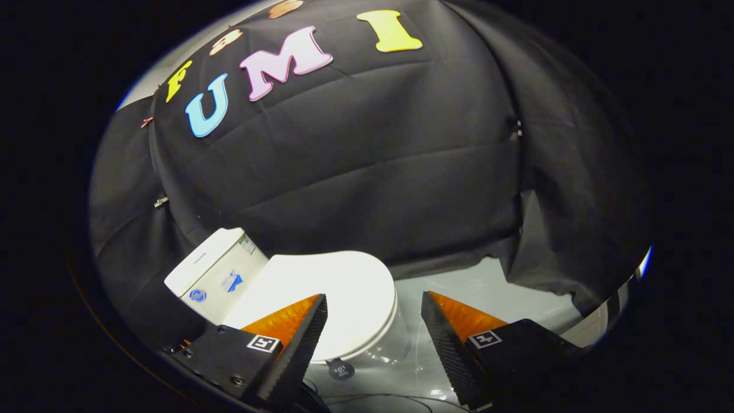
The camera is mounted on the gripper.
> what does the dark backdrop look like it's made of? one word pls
Fabric
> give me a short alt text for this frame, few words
Open gripper near a white toilet
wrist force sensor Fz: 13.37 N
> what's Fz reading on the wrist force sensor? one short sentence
The wrist force sensor reads 13.37 N for Fz.
> Say the depth of the black cloth wall located at (375, 159). [centimetres] Tell me briefly.
63.4 centimeters.
> Determine whether the spot at pixel (305, 130) or the white cistern located at (217, 278) is closer to the camera. Tell me briefly.
Should be the white cistern located at (217, 278).
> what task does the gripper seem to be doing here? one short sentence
It seems to be approaching or manipulating a toilet, possibly its lid.
